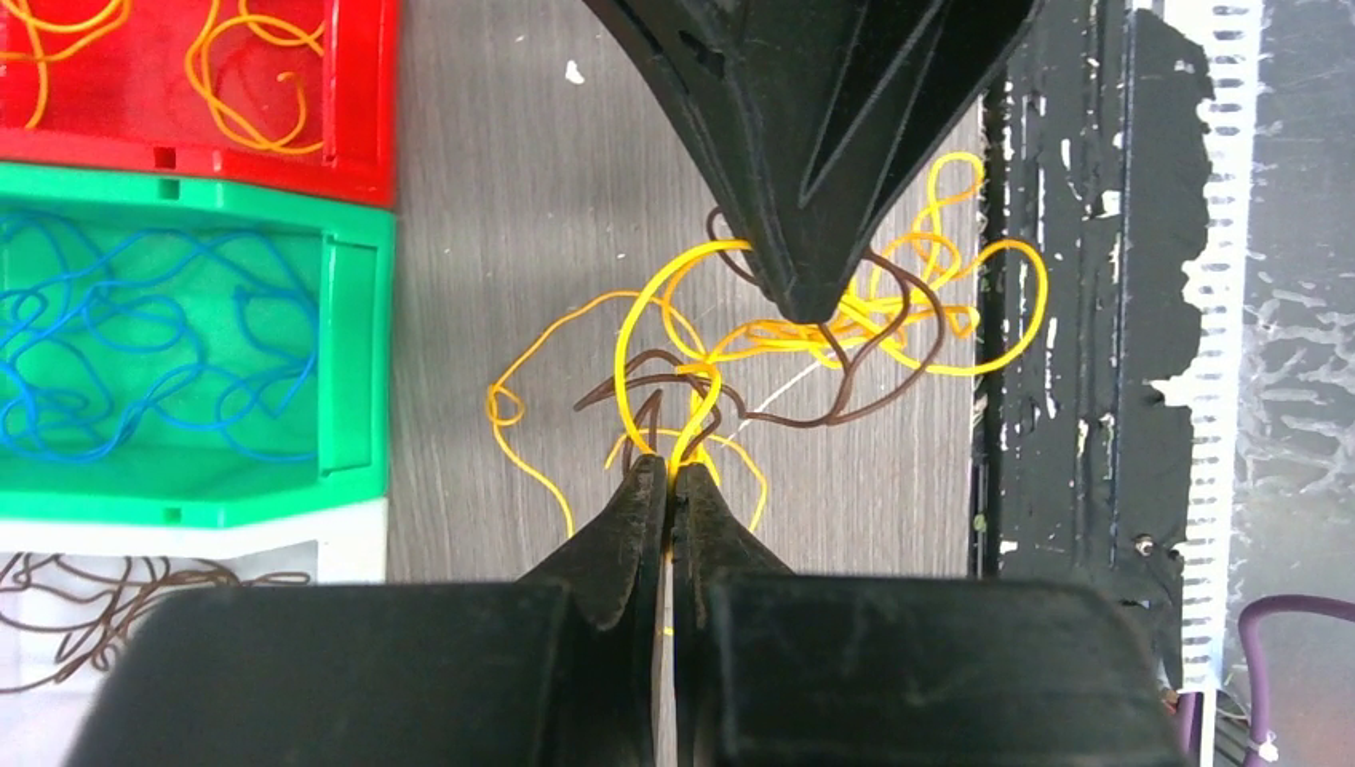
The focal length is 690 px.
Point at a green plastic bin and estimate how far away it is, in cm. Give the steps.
Location: (171, 478)
Edge pixels: (188, 526), (198, 180)
Span in pixels = sqrt((198 - 188)^2 + (526 - 180)^2) = 346 px
Actual span ≈ 11.9 cm
Depth = focal length * actual span / span in pixels = 690 * 11.9 / 346 = 23.7 cm
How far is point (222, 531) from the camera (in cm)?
24.4
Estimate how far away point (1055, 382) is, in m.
0.345
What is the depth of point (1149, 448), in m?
0.351
